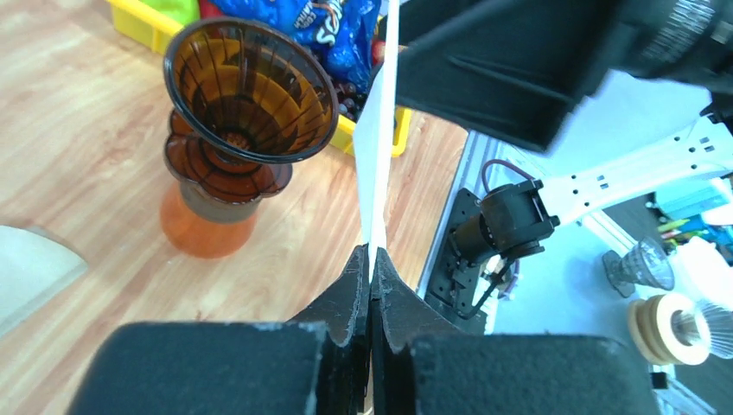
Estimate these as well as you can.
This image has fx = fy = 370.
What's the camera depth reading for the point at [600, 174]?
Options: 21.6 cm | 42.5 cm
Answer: 42.5 cm
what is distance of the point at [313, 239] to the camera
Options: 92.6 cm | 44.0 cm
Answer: 44.0 cm
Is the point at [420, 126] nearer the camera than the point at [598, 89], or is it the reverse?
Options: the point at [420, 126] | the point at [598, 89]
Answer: the point at [598, 89]
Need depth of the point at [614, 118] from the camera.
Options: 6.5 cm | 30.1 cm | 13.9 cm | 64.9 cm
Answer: 64.9 cm
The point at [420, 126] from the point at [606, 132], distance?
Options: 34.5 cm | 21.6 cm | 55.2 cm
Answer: 34.5 cm
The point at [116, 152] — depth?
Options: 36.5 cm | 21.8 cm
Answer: 36.5 cm
